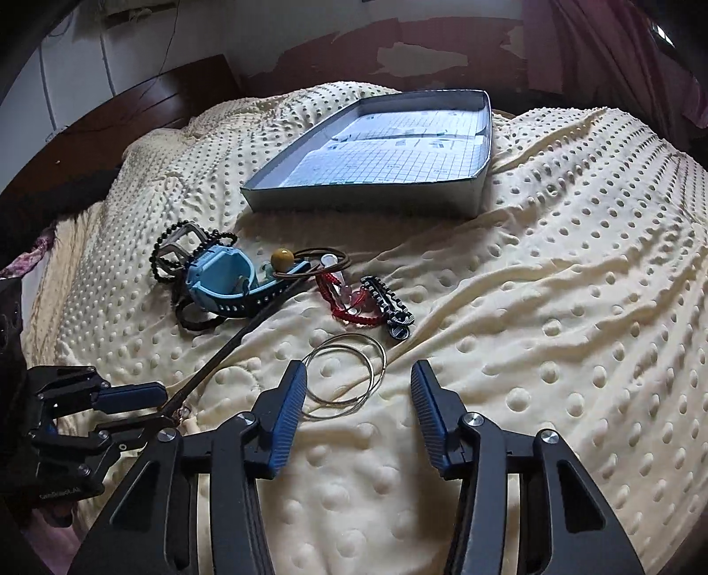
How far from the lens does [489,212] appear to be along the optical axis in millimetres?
184

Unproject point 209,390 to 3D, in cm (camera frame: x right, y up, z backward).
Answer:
(-8.5, -5.4, -13.7)

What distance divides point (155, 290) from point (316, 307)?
169 mm

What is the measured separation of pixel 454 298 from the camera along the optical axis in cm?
14.4

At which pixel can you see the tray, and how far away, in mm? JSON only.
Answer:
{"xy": [367, 199], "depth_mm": 206}

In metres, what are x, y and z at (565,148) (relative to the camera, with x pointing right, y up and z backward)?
(0.246, 0.176, -0.209)

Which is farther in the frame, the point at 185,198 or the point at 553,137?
the point at 185,198

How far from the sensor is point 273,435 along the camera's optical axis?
0.07 m

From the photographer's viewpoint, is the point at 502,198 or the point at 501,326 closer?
the point at 501,326

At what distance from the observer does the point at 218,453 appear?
0.198 ft

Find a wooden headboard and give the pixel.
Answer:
(133,115)

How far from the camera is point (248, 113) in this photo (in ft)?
1.90

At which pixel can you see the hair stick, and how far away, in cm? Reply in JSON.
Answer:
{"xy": [239, 340], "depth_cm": 15.9}

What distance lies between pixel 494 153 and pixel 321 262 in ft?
0.75

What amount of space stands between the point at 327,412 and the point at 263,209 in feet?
0.76

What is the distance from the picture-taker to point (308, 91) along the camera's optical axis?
524mm

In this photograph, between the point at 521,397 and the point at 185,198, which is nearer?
the point at 521,397

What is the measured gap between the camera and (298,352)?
0.494 feet

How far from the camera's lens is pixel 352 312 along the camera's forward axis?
0.16 metres

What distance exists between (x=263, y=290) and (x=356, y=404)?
98mm
